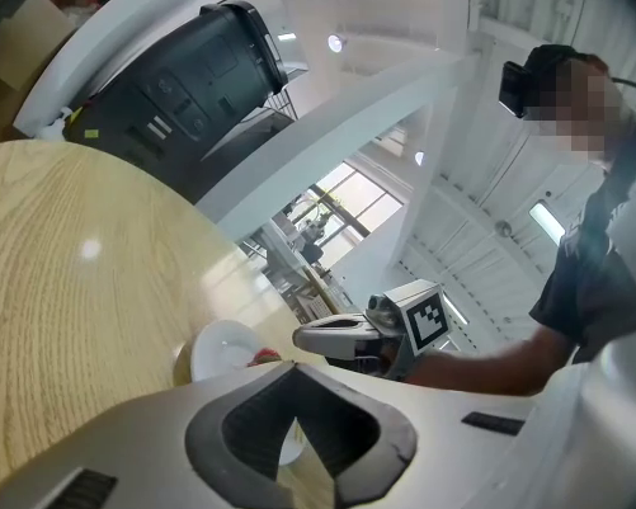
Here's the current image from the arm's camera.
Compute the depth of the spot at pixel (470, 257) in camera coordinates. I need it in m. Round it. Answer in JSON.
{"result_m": 2.62}
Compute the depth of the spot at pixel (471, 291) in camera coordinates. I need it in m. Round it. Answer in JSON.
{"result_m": 3.11}
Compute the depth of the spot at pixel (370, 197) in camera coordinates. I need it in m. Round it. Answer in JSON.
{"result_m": 3.70}
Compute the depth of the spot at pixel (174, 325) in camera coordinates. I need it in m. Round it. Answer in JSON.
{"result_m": 0.13}
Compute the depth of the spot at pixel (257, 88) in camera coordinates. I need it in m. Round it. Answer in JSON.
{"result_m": 0.68}
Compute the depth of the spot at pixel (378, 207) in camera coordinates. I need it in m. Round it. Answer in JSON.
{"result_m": 3.66}
